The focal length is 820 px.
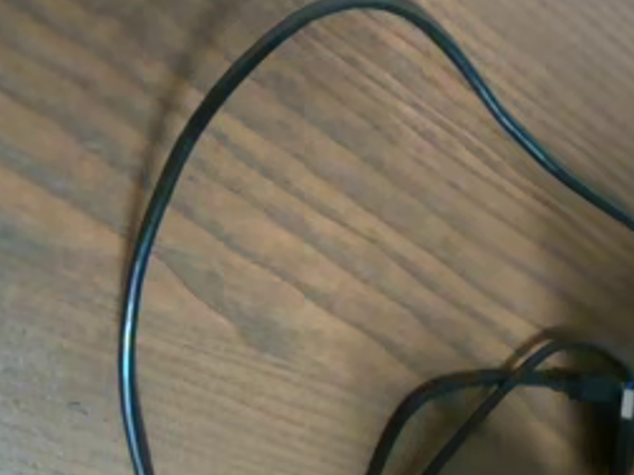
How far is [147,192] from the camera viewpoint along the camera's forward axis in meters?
0.236

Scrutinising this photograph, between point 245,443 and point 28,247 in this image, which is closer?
point 28,247

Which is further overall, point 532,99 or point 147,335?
point 532,99

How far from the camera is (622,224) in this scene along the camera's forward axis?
32.9cm

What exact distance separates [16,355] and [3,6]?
0.305 ft

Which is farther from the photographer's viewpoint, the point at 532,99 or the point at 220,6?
the point at 532,99

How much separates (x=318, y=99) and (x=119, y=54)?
0.064 metres

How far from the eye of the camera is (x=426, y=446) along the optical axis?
290mm

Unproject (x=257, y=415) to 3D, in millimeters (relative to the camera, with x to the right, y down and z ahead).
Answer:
(-19, 57, 257)

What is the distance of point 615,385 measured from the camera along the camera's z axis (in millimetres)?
331

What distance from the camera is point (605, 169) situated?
0.322 meters

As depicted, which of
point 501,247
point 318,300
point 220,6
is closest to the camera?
point 220,6

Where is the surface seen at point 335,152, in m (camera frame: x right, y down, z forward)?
(0.006, -0.027, 0.264)

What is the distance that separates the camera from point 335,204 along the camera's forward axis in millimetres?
265

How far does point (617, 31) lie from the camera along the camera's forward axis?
319mm

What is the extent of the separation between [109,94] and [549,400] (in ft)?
0.659

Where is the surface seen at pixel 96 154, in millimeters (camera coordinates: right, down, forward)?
(-61, -23, 228)

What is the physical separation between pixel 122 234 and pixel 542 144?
160 millimetres

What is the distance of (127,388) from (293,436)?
59 mm

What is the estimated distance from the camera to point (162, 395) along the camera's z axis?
0.795 feet

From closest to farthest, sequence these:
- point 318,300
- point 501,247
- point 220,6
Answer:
point 220,6 → point 318,300 → point 501,247

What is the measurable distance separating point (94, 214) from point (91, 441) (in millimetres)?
65

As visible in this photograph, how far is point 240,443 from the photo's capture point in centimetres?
25.5
